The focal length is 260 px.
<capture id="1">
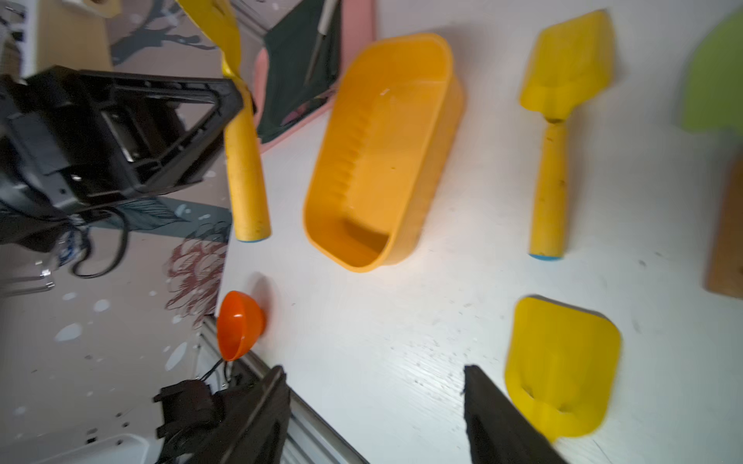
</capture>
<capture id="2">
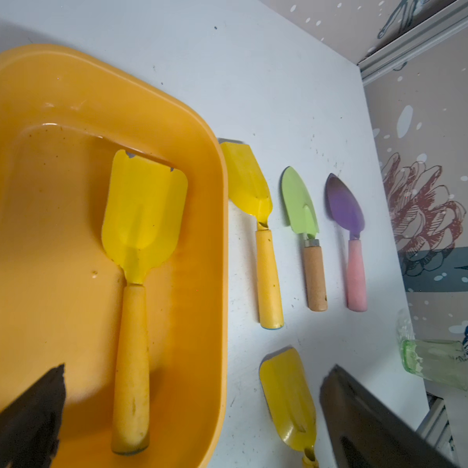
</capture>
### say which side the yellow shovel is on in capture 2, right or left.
left

